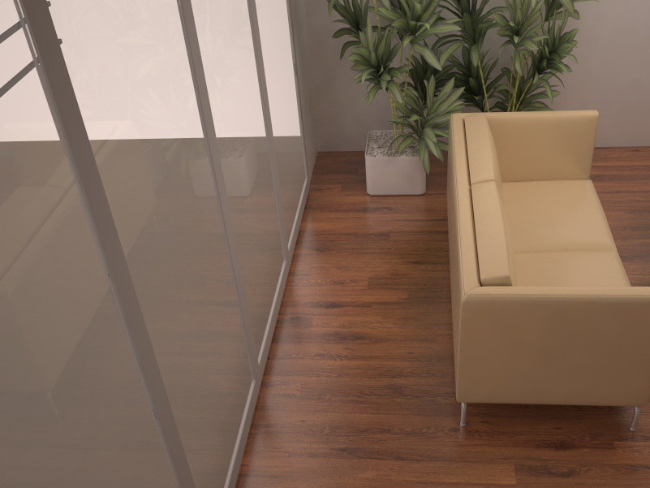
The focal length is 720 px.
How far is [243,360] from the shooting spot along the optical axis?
3358mm

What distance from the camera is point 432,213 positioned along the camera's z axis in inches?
194

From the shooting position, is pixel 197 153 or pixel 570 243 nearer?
pixel 197 153

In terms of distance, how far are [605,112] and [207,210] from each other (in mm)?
3717

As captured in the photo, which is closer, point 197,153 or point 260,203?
point 197,153

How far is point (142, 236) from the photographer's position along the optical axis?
7.09 feet

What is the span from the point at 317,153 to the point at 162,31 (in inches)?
137

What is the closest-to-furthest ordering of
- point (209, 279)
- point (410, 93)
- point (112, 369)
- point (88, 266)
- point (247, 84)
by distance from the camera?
point (88, 266) → point (112, 369) → point (209, 279) → point (247, 84) → point (410, 93)

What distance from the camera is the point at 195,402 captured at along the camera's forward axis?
104 inches

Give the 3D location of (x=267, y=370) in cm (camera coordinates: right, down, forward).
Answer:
(-31, 67, 379)

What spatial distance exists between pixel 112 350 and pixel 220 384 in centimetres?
108

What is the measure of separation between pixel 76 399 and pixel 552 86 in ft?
13.6

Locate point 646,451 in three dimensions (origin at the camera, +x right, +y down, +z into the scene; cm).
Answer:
(145, 93, 316)

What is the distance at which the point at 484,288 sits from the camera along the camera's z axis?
2.95m

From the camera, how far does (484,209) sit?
3393mm

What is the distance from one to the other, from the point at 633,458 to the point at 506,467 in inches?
22.3

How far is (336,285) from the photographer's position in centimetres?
436

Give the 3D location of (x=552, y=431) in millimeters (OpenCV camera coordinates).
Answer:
(1065, 879, 3294)

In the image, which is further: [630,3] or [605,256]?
[630,3]

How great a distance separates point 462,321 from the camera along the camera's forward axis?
2.99 metres

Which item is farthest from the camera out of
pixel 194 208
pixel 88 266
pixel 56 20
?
pixel 194 208

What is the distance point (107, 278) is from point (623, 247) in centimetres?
352

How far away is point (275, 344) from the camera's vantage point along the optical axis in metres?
3.95
